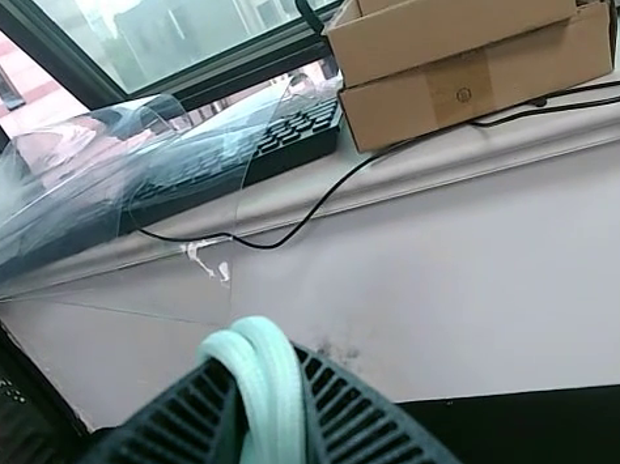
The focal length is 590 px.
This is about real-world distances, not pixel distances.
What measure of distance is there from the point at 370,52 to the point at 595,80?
14.0 cm

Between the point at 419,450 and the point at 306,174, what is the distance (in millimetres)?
373

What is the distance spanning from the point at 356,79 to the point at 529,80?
0.350 feet

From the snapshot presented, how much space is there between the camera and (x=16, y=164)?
592 millimetres

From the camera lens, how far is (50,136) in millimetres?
590

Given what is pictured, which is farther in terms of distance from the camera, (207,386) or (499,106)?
(499,106)

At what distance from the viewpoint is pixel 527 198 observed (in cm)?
41.8

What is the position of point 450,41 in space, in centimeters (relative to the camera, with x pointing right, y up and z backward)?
(8.3, 11.3, -35.7)

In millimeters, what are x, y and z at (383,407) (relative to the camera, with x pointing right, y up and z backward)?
(13, -31, -103)

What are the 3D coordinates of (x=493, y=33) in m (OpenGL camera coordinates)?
(0.107, 0.116, -0.352)

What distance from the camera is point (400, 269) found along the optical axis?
0.476 meters

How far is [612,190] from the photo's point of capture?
400 mm

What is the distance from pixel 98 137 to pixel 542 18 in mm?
411

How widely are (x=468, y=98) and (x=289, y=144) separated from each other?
13.6 centimetres

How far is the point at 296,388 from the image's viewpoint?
11.2 centimetres

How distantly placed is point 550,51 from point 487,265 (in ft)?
0.542

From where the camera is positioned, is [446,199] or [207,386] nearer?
[207,386]

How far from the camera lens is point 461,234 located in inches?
17.58

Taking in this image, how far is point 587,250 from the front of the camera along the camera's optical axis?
1.419ft

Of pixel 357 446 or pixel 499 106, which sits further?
pixel 499 106

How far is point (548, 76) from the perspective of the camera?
14.59 inches
